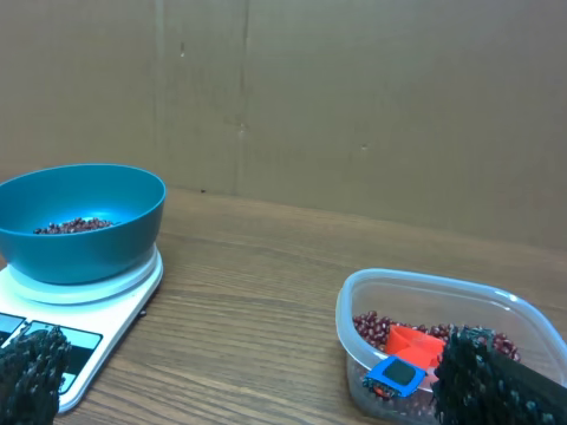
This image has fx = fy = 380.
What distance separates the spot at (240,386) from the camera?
30.8 cm
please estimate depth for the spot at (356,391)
29.3 cm
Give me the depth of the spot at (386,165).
59.1 cm
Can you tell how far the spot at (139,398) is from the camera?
28.6 cm
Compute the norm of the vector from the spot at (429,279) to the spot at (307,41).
37.0 cm
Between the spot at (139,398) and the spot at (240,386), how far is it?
7.8 cm
